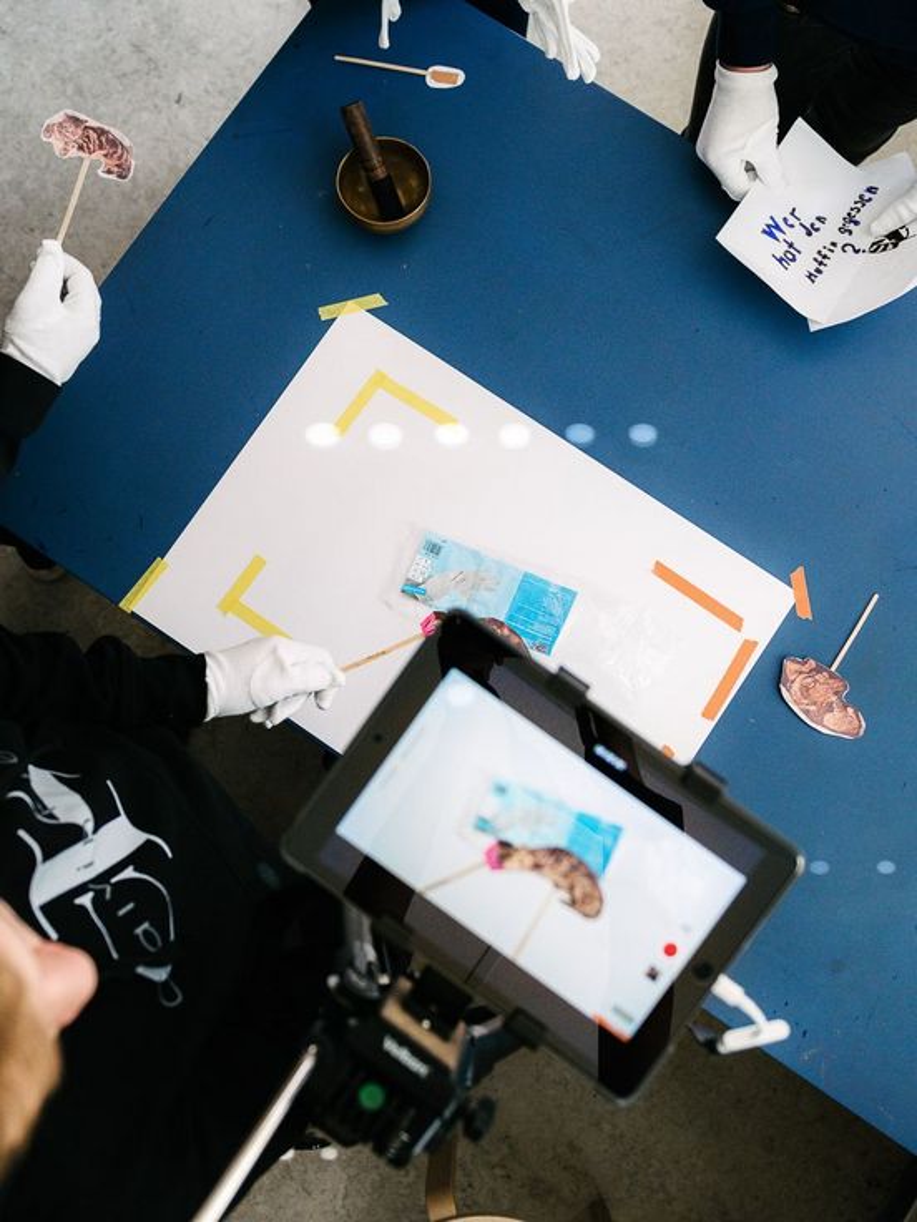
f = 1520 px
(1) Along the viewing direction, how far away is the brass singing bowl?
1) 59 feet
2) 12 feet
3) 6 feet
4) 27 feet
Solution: 3) 6 feet
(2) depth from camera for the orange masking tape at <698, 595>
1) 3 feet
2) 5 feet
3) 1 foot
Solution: 2) 5 feet
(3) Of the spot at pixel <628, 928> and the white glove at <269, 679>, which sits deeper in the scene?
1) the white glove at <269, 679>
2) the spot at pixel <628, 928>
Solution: 1) the white glove at <269, 679>
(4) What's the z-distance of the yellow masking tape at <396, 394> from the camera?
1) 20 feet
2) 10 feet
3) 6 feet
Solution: 3) 6 feet
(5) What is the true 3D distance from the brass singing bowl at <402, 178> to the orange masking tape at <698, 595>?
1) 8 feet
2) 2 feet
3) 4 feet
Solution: 2) 2 feet
